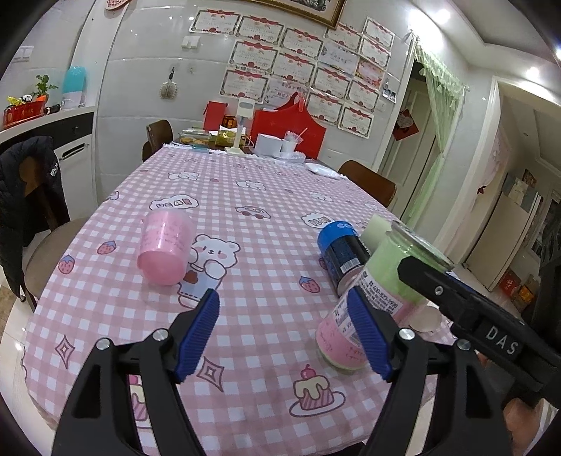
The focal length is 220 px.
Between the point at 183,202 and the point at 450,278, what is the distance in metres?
0.41

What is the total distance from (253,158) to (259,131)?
15.62 inches

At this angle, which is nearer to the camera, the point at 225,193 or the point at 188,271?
the point at 188,271

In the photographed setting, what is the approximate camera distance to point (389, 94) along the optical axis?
1.27 m

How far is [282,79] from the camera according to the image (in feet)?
3.59

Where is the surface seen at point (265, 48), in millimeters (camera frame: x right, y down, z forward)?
(-97, -1123, 949)

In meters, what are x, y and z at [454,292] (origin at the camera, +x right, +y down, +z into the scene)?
(0.092, 0.031, 0.085)

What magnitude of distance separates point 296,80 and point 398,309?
1.42 metres

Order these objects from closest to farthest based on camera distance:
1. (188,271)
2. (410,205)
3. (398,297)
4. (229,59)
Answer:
(398,297) < (188,271) < (229,59) < (410,205)

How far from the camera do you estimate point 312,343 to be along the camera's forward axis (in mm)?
205

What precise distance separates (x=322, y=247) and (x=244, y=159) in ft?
1.89

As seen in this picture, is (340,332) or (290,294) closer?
(340,332)

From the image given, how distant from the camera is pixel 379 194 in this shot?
0.95 metres

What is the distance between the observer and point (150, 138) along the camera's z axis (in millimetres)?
664

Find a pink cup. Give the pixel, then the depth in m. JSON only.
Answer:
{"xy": [165, 249], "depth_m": 0.189}

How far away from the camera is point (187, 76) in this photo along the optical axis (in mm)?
932

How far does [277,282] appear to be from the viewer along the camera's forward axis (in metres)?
0.27

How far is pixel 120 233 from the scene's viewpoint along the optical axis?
0.25 meters
